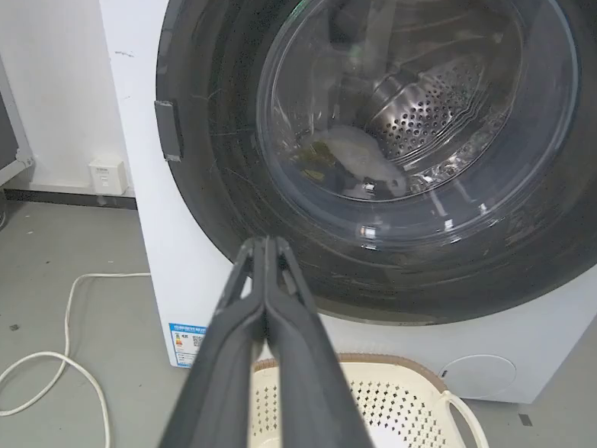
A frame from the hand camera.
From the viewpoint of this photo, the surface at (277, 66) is 37.6 centimeters away.
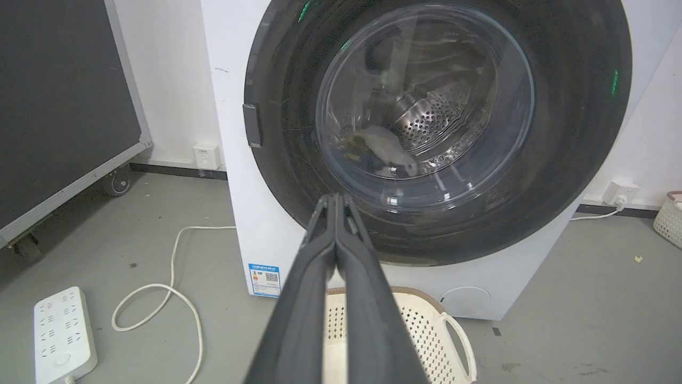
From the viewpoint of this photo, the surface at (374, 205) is 44.9 centimeters away.
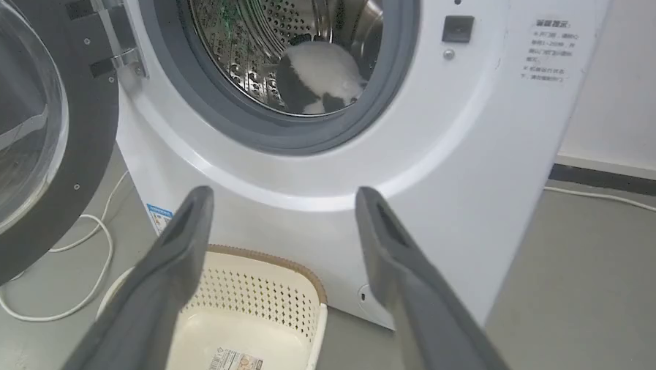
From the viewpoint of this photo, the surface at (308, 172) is 47.7 centimeters away.
